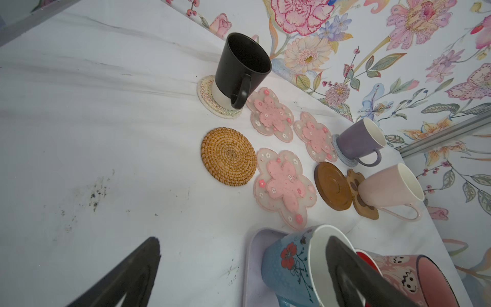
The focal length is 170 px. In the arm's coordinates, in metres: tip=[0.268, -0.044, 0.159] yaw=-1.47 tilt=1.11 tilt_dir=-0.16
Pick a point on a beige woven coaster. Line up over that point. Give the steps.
Beige woven coaster: at (227, 150)
Spot straight below the gripper: (183, 261)
Gap right in the image ~ 0.048 m
Gap up in the image ~ 0.159 m
Image right, in the arm's axes = (cos(yaw), sin(yaw)) = (cos(-1.47), sin(-1.47)) = (0.101, -0.995)
Image up, in the arm's axes = (-sin(yaw), cos(yaw)) = (0.995, 0.101)
Move = gap right * image right + gap up * image up = 0.048 * (0.101, -0.995) + 0.159 * (0.995, 0.101) = (0.163, -0.032) m
New position = tip + move = (0.268, -0.044) + (0.163, -0.032) = (0.431, -0.076) m
Length of the move = sqrt(0.163**2 + (-0.032)**2) = 0.166 m
Lined up before the move (within 0.02 m)? 0.166 >= 0.02, so no
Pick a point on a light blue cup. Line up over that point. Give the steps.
Light blue cup: at (294, 266)
Spot straight below the gripper: (183, 261)
Gap right in the image ~ 0.096 m
Gap up in the image ~ -0.007 m
Image right, in the arm's axes = (cos(yaw), sin(yaw)) = (cos(-1.47), sin(-1.47)) = (0.101, -0.995)
Image up, in the arm's axes = (-sin(yaw), cos(yaw)) = (0.995, 0.101)
Move = gap right * image right + gap up * image up = 0.096 * (0.101, -0.995) + (-0.007) * (0.995, 0.101) = (0.003, -0.096) m
New position = tip + move = (0.268, -0.044) + (0.003, -0.096) = (0.271, -0.140) m
Length of the move = sqrt(0.003**2 + (-0.096)**2) = 0.096 m
Lined up before the move (within 0.02 m)? 0.096 >= 0.02, so no
